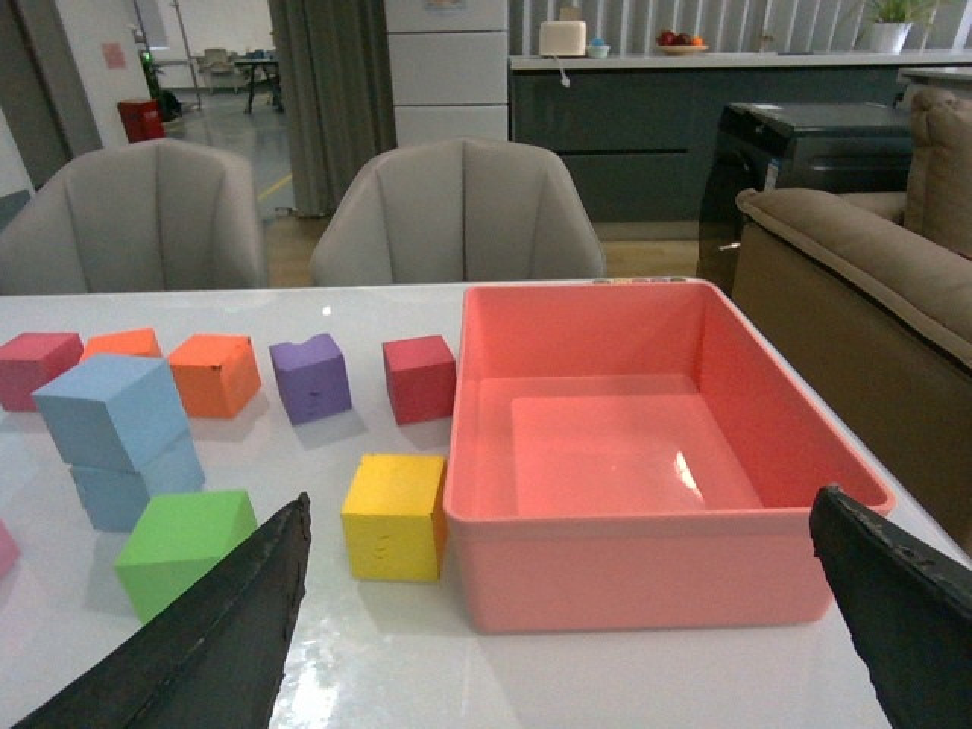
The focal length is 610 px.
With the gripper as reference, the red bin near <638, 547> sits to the right.
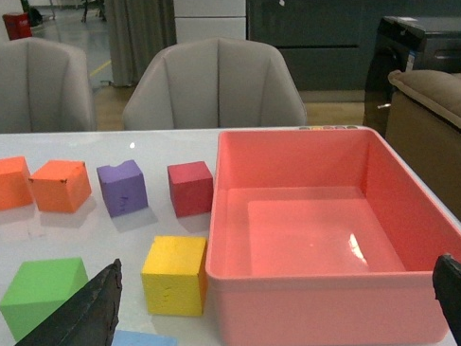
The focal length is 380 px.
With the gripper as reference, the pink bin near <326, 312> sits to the right.
